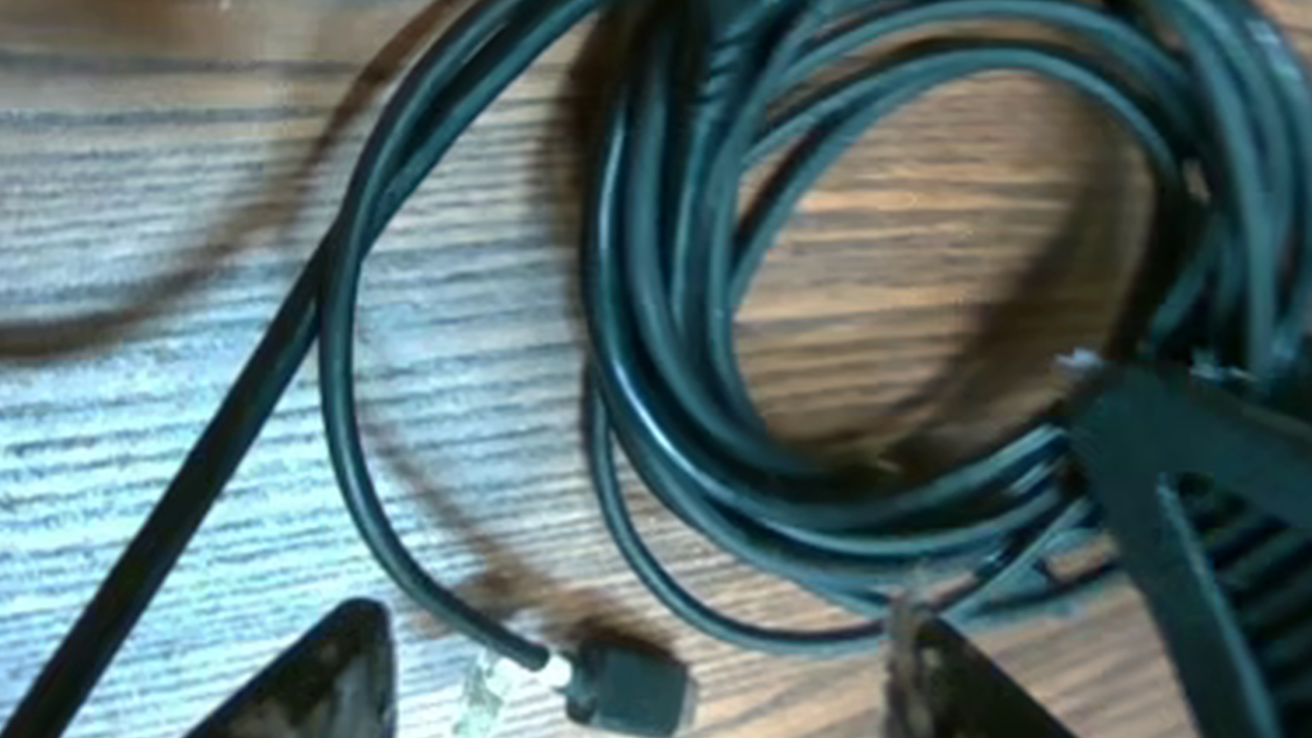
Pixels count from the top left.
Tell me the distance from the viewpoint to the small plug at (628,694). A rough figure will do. I'd say 17 cm.
